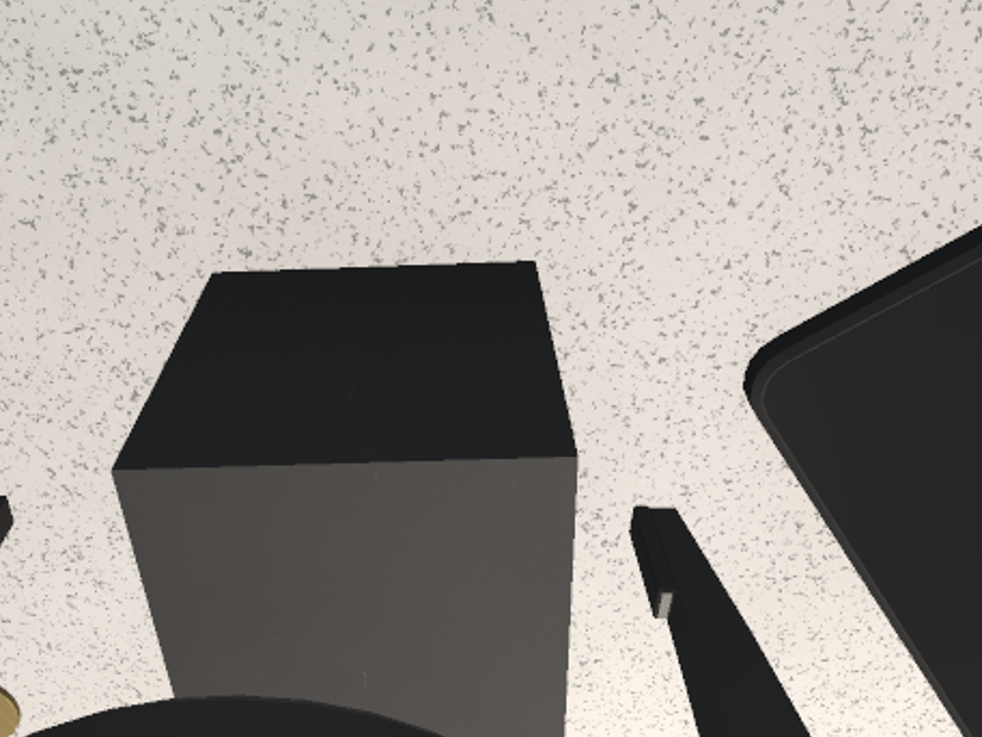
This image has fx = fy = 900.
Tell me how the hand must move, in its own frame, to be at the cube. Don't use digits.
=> Right: nine millimetres / up: twenty-four millimetres / back: twenty-five millimetres
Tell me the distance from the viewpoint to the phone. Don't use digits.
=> One hundred seventy-nine millimetres
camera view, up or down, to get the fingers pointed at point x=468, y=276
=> Up
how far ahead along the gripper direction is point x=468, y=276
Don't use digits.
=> Thirty millimetres
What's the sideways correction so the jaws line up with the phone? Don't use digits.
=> Right: one hundred twenty-seven millimetres
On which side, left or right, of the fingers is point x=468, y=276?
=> Right
